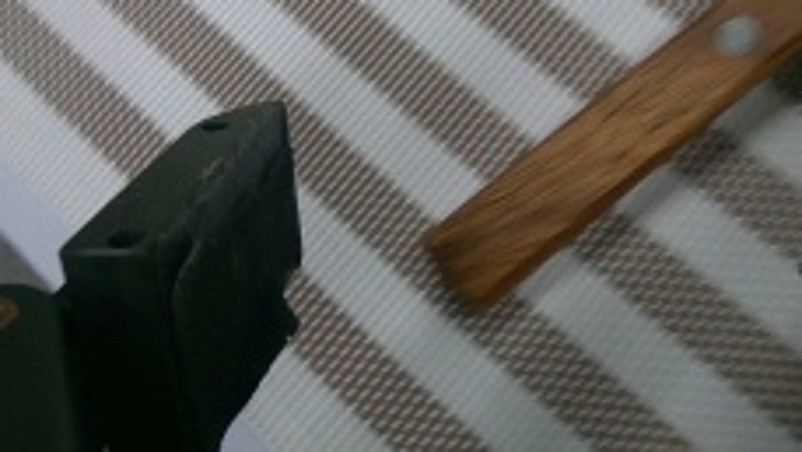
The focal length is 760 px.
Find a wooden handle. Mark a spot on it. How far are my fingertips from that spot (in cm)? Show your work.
Where the fingertips would meet: pixel (572, 196), depth: about 11.2 cm
Wooden handle: pixel (523, 218), depth: about 13.2 cm
Ahead = object depth - fingertip depth = 13.2 - 11.2 = 2.0 cm
Right of the fingertips: about -0.7 cm
Down from the fingertips: about 0.4 cm
Distance = sqrt(ahead^2 + right^2 + down^2) = sqrt(2.0^2 + (-0.7)^2 + 0.4^2) = 2.2 cm
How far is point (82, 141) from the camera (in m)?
0.158
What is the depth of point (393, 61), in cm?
15.1
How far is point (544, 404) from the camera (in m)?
0.130
